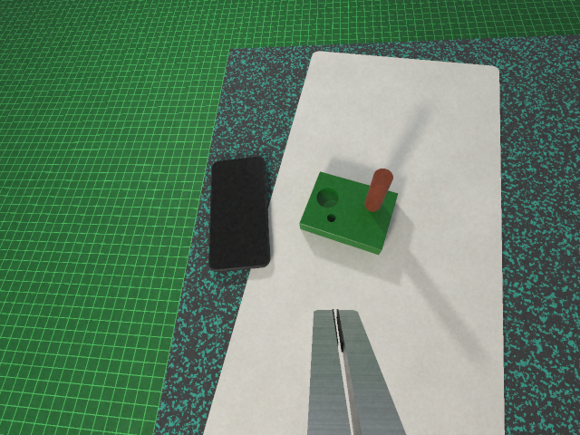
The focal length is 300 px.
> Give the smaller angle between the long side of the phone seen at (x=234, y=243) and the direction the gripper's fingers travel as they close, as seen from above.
85 degrees
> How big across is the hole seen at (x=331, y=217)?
1.0 centimeters
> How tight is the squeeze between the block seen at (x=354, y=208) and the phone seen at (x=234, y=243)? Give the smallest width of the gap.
4.0 centimeters
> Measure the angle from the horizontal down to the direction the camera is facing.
67 degrees
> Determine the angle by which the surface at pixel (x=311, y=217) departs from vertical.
90 degrees
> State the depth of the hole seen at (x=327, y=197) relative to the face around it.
0.8 centimeters
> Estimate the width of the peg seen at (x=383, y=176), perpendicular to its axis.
1.9 centimeters
